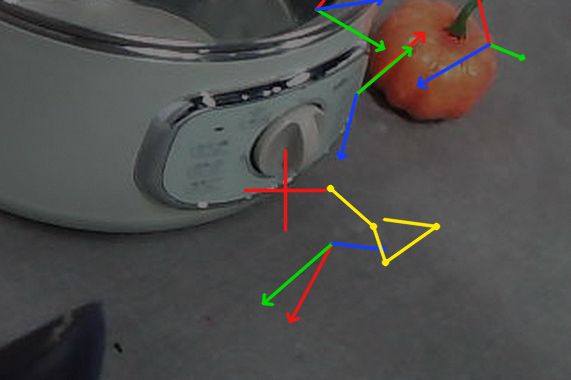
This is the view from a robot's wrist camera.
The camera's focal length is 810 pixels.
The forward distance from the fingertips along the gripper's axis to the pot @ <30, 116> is 195 millimetres.
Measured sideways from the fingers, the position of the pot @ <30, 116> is 139 millimetres to the left.
